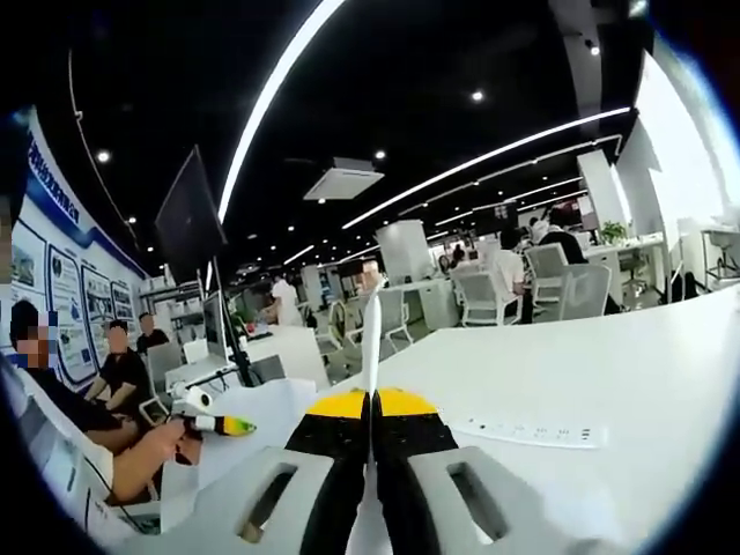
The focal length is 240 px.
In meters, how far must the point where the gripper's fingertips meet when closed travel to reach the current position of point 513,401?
0.428

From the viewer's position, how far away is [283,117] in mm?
2081

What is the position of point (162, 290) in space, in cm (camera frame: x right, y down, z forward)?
(-407.0, 19.7, 347.2)

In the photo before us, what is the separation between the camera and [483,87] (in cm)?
195.0

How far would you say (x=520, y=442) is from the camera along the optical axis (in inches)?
10.65

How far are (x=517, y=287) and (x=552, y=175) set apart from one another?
5.002 metres

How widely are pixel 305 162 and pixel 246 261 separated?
2.799 m

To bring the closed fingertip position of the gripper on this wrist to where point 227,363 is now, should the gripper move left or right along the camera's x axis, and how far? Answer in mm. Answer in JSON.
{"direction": "left", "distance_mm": 477}

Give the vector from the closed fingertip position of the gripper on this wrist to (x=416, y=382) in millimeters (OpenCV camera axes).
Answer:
(119, 229, 506)

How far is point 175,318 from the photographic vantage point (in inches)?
143.77

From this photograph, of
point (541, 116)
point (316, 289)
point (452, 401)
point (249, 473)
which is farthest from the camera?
point (316, 289)

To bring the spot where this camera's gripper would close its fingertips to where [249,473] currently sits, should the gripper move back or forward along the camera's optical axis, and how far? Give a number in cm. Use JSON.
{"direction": "back", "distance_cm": 7.5}

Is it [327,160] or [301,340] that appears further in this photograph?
[327,160]

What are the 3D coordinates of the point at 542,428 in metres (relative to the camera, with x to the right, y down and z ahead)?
(0.289, 0.248, 0.274)

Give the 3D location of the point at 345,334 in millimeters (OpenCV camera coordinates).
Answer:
(-263, 562, 2482)

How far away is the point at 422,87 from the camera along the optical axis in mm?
1991

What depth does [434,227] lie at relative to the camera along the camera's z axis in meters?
6.012

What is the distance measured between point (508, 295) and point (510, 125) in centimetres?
279.8

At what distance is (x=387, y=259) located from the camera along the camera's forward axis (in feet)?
18.982

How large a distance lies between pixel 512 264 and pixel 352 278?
359.9cm

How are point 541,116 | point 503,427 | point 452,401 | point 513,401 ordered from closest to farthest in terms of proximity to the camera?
1. point 503,427
2. point 513,401
3. point 452,401
4. point 541,116

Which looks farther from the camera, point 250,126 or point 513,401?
point 250,126

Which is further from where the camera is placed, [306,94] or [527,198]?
[527,198]

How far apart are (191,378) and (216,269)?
1.393ft

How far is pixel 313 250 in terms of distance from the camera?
17.165ft

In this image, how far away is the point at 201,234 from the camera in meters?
0.652

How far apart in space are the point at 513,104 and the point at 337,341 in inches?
150.73
